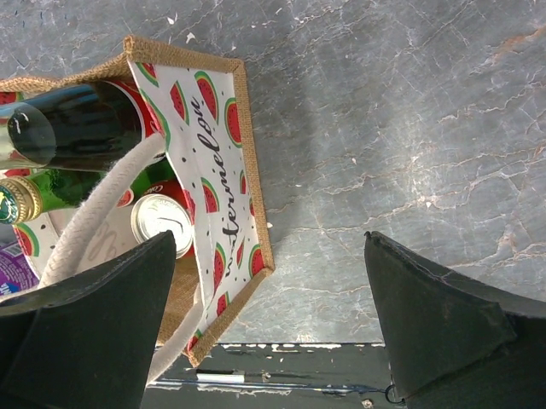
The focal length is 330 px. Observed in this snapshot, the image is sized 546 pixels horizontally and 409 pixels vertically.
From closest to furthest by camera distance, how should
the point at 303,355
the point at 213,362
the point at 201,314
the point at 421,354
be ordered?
the point at 421,354 < the point at 201,314 < the point at 303,355 < the point at 213,362

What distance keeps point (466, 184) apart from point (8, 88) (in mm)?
353

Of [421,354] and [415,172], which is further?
[415,172]

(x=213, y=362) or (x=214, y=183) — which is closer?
(x=214, y=183)

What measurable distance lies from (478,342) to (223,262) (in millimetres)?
200

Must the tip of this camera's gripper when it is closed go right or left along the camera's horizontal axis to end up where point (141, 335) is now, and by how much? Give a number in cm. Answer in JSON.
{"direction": "left", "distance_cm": 4.2}

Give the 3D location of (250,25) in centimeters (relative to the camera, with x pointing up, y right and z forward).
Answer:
(16.5, -2.1, 30.3)

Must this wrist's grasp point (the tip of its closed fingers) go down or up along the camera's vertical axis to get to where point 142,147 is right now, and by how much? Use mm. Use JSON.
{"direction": "up", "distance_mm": 46}

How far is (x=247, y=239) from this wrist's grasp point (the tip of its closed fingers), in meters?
0.190

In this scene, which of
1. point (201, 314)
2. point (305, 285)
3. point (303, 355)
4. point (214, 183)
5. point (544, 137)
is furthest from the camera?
point (303, 355)

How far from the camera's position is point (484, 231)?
30.0 cm

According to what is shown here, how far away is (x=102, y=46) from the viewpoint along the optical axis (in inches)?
13.68

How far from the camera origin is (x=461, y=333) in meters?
0.074

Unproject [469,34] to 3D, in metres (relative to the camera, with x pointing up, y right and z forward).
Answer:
(0.136, 0.156, 0.261)

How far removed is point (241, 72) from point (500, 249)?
11.43 inches

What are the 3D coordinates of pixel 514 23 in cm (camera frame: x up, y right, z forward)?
(13.9, 18.4, 25.2)

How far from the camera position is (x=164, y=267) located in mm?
134

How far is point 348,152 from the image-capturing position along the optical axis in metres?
0.312

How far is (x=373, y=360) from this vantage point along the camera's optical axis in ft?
1.210

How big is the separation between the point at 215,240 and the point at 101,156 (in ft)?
0.302

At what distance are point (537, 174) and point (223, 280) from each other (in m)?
0.279

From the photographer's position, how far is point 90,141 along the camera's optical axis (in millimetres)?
177

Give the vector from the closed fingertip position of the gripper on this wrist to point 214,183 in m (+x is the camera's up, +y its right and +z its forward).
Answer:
(0.033, -0.041, 0.094)

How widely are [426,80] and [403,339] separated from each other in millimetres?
244

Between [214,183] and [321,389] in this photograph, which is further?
[321,389]

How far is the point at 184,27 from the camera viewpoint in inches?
12.56

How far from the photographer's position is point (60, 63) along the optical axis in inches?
14.46
